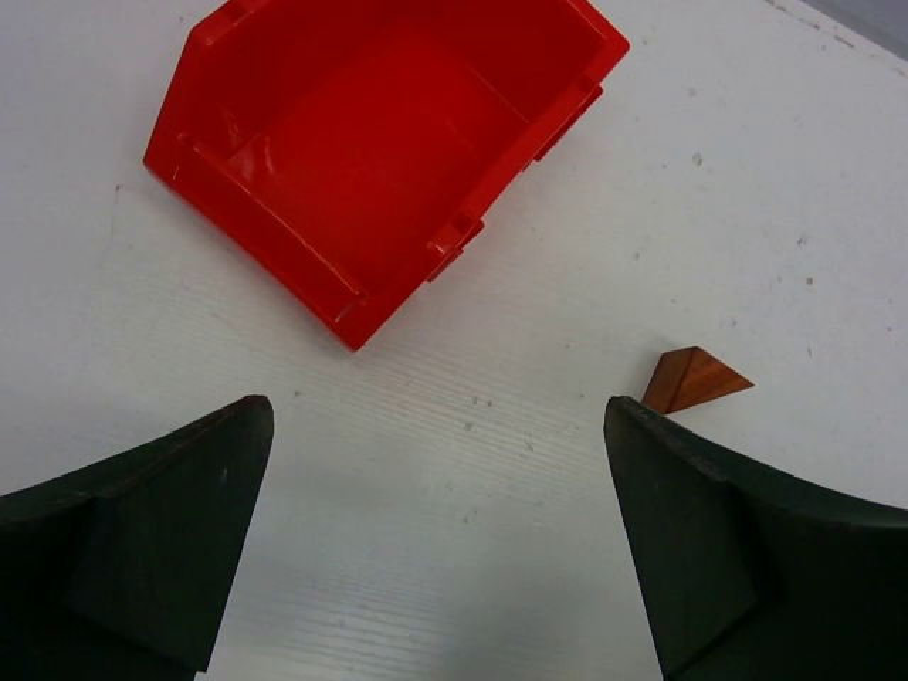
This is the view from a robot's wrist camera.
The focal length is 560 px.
Would the centre of the photo get closer to the reddish-brown wedge at column 695, row 379 if the reddish-brown wedge at column 695, row 379 were nudged slightly rightward? no
Where would you grab the reddish-brown wedge at column 695, row 379, its right or left side, to pull it in toward the middle of the image? left
